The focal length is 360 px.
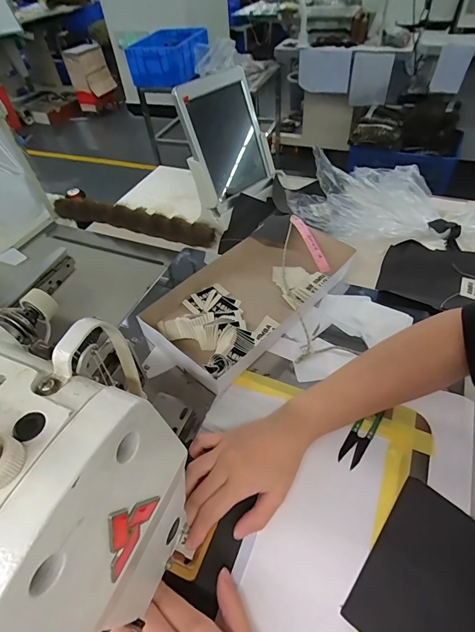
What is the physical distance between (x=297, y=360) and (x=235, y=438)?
0.145 meters

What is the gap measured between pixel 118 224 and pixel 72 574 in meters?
0.657

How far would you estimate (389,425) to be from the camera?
1.314ft

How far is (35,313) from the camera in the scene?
22.0cm

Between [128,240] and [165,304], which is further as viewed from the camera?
[128,240]

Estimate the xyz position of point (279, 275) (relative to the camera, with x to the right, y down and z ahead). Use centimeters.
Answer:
(6.5, -6.4, 56.3)

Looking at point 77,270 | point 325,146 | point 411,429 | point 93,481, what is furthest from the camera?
point 325,146

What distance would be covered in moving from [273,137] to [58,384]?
103.19 inches

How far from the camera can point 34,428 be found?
0.146 meters

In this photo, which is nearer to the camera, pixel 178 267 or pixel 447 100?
pixel 178 267

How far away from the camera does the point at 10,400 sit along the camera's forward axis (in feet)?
0.509

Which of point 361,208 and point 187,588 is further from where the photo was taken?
point 361,208

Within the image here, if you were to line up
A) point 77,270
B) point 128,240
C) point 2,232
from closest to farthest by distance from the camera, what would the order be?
point 77,270 → point 128,240 → point 2,232

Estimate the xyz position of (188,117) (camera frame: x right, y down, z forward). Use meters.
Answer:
(-0.077, -0.310, 0.562)

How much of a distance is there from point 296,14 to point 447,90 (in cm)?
104.9

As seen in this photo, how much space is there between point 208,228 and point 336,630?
0.548 m

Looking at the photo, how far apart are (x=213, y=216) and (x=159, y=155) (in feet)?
6.646

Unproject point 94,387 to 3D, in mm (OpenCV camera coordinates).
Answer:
(-66, 33, 166)

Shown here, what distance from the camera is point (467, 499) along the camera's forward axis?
0.362m

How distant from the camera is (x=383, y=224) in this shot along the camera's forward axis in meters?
0.583

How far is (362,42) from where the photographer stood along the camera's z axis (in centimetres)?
180.4

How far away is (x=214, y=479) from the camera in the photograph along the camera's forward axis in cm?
33.7

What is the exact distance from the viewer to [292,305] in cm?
52.7
